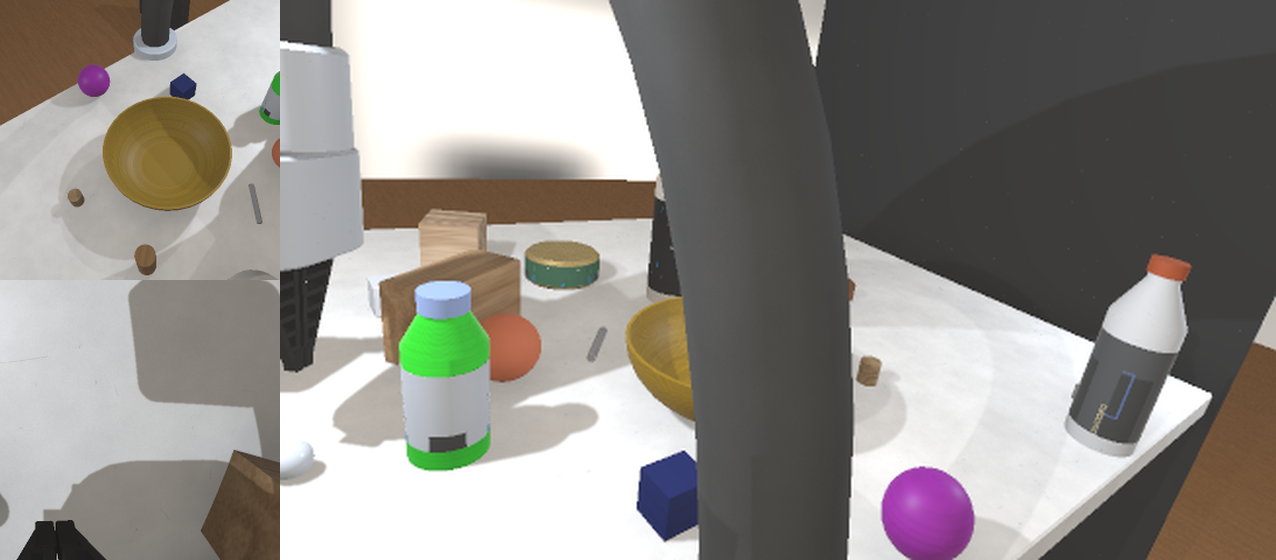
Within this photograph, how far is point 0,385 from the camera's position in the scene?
148 millimetres

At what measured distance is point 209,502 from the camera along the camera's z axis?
0.195m

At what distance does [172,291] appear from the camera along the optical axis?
159 millimetres

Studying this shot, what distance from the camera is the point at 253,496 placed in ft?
0.532

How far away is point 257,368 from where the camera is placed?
0.595 ft

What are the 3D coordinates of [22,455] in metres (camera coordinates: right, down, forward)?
(-0.056, 0.017, 0.159)

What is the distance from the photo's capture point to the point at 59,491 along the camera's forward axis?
0.554 feet

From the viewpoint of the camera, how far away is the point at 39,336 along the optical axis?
0.147 meters

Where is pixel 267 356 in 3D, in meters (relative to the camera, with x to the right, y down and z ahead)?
(0.071, -0.035, 0.181)

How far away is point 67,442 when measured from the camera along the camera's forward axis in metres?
0.163

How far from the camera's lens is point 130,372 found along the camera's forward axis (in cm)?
16.3
